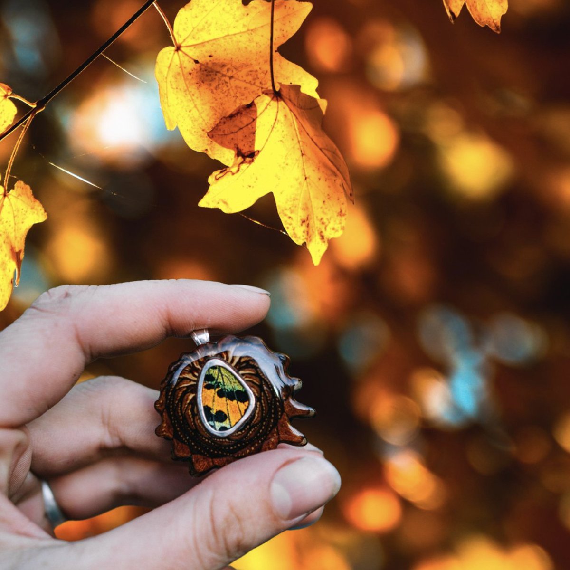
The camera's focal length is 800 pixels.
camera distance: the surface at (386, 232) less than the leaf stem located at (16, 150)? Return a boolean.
false

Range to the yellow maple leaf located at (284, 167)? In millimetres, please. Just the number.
201

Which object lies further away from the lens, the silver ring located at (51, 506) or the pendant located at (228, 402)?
silver ring

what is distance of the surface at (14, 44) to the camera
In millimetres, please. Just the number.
255

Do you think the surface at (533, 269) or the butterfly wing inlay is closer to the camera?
butterfly wing inlay

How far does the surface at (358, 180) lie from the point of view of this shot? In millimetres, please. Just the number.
283

